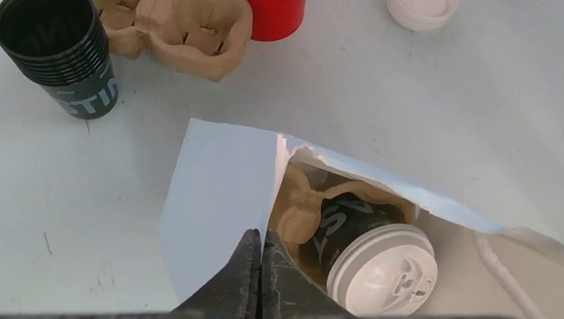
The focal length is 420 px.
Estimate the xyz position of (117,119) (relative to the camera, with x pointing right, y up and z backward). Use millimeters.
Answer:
(-194, 47, -486)

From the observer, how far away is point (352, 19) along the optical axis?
1.913 feet

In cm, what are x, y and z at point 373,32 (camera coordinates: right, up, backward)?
(12.2, 16.9, -57.8)

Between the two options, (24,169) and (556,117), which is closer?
(24,169)

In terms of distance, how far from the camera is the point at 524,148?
52.7 cm

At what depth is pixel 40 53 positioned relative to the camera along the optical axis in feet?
1.401

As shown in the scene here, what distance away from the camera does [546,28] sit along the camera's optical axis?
61.2cm

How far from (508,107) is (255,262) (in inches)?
21.22

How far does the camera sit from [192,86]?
1.690 feet

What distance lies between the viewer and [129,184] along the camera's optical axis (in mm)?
456

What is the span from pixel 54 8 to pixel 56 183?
0.590ft

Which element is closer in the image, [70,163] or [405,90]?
[70,163]

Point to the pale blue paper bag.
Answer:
(217, 189)

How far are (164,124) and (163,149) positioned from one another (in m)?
0.033

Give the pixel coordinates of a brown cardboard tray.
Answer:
(294, 209)

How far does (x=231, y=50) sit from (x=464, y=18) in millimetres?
348

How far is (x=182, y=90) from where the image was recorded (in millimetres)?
511

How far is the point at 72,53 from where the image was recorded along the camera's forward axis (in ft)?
1.206

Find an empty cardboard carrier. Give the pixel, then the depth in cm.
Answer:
(174, 17), 48.3 cm
